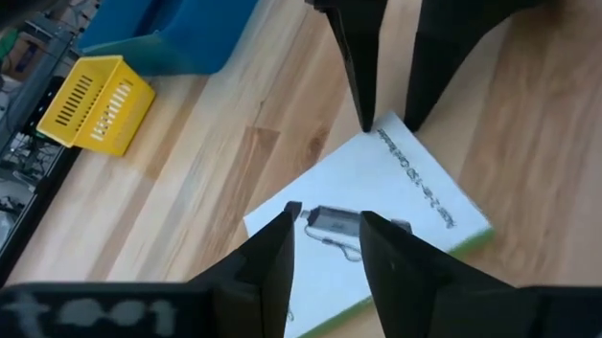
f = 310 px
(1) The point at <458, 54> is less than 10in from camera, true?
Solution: Yes.
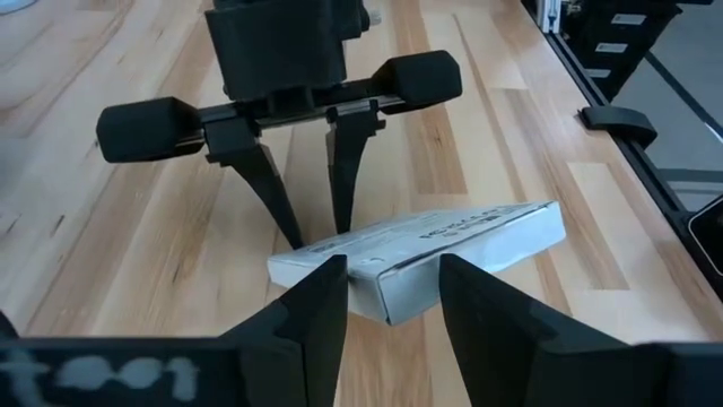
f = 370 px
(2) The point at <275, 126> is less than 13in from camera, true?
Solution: Yes.
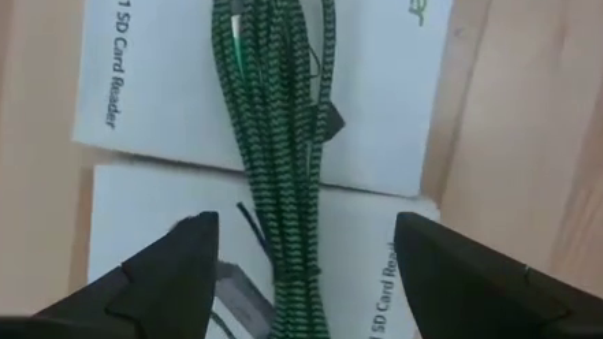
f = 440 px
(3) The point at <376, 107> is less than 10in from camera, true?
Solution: Yes.
